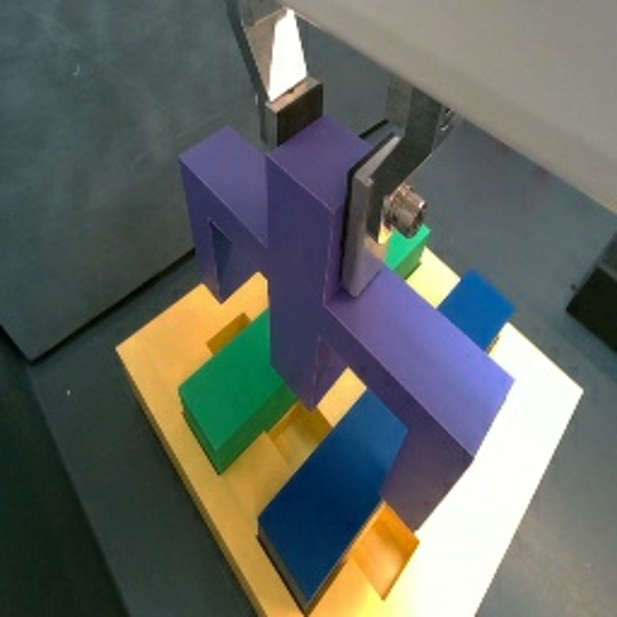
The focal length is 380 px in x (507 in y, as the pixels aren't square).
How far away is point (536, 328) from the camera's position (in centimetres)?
35.7

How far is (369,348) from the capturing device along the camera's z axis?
0.13 metres

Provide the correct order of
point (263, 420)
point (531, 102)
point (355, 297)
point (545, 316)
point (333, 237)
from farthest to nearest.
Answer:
point (545, 316)
point (263, 420)
point (355, 297)
point (333, 237)
point (531, 102)

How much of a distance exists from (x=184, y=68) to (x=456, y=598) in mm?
374

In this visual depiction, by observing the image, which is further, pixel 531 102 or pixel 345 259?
pixel 345 259

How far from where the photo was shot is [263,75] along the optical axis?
122 mm

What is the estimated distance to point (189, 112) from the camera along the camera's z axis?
353mm

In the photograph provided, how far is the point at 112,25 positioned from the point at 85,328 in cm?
19.4

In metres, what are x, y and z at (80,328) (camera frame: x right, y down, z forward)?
(-0.188, 0.011, 0.319)

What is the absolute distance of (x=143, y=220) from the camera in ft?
1.10

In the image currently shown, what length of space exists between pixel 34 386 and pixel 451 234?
0.41 m

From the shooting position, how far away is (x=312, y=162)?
12.6cm

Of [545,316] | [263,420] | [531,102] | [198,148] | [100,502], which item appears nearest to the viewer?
[531,102]

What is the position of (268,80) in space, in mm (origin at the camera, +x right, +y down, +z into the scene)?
(-11, -57, 124)

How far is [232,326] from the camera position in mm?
274

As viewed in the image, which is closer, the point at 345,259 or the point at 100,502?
the point at 345,259

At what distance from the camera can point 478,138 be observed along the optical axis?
508 millimetres

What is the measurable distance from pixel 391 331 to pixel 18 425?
0.793ft

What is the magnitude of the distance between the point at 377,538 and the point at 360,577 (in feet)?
0.12

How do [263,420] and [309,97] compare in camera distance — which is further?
[263,420]

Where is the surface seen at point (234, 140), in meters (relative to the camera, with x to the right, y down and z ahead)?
(-0.033, -0.063, 0.187)

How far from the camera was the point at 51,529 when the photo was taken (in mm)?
210

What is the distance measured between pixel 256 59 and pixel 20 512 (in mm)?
204
